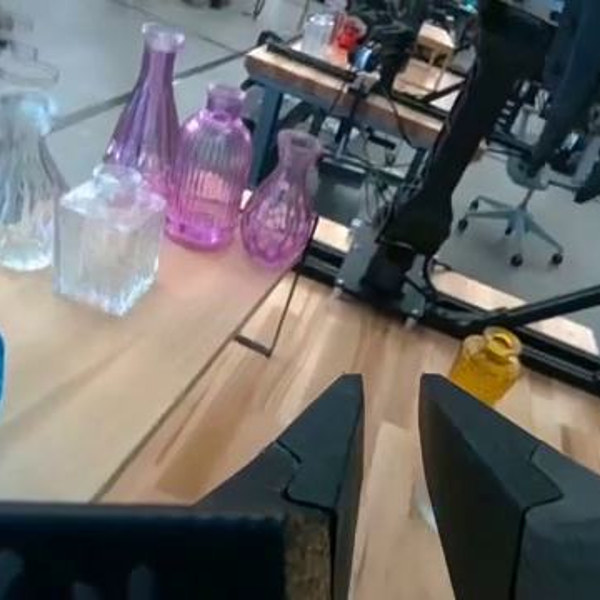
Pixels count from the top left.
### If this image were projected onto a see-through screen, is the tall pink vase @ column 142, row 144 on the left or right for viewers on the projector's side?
left

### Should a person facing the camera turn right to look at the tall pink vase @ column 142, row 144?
yes

